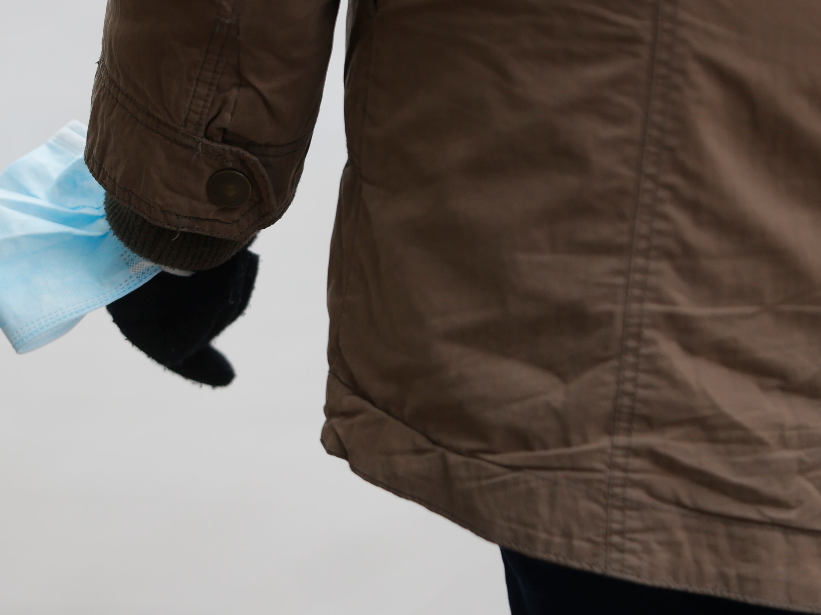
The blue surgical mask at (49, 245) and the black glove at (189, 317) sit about 11.2 cm from each other.
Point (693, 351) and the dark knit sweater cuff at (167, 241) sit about 35.4 cm from each other.
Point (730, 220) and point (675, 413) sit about 11.3 cm from each other.
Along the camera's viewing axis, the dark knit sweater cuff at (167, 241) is 95.3 cm out.
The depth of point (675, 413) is 81.6 cm.
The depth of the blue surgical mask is 101.7 cm.
